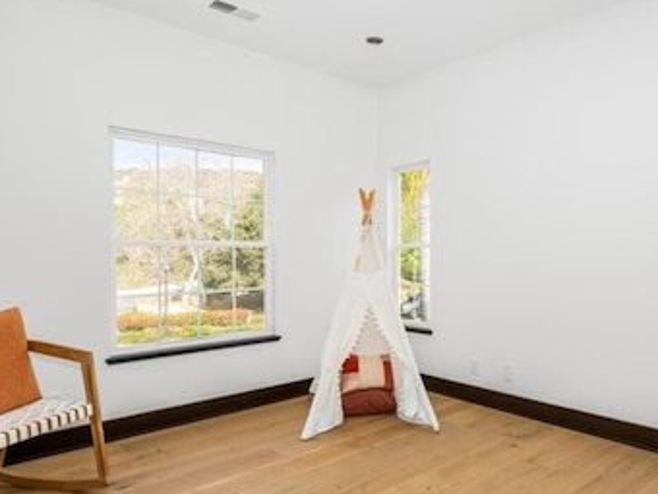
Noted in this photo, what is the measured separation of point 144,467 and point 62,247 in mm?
1445

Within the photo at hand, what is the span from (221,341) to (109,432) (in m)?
0.93

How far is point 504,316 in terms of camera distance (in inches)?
147

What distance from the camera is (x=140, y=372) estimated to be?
12.2 ft

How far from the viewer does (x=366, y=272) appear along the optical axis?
390 cm

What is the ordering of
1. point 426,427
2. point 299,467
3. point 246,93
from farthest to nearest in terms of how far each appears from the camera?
point 246,93, point 426,427, point 299,467

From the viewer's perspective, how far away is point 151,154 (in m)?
3.92

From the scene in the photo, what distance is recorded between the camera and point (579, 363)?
126 inches

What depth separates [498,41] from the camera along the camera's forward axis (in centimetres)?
376

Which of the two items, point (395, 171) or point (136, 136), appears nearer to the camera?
point (136, 136)

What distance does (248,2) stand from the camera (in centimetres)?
346

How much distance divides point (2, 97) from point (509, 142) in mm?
3273

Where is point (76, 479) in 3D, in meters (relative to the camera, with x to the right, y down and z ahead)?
(-1.30, 1.25, 2.95)

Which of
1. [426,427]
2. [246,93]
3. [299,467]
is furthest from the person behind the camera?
[246,93]

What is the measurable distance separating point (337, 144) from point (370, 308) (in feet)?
5.59

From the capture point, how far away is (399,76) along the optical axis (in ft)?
15.3

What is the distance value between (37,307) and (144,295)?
2.13 ft

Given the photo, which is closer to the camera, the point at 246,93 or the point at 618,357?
the point at 618,357

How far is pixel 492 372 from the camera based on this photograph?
12.5 ft

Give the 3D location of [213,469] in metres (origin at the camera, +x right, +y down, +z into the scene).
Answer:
(-0.61, 1.26, 2.98)

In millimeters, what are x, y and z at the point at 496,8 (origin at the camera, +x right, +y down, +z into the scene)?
(1135, -1580, 3255)

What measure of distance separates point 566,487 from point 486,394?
140cm

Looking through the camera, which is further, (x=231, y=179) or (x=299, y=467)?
(x=231, y=179)
